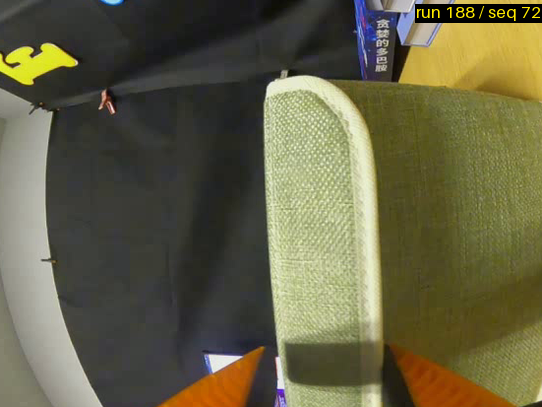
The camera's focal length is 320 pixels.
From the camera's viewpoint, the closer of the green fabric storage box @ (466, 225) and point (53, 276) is the green fabric storage box @ (466, 225).
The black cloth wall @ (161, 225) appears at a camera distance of 111.1cm.
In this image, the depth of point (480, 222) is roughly 13.7cm.
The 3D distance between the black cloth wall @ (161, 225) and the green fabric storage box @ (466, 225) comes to 109.2cm.
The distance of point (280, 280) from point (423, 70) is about 37.6cm.
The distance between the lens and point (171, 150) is 112.8cm.
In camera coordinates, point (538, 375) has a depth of 12.8cm.
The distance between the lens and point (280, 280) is 13.4cm.
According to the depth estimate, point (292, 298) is 13.1cm from the camera.
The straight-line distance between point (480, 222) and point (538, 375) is 14.1cm.
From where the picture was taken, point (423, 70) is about 35.4cm away.
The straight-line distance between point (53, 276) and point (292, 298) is 154.7cm.
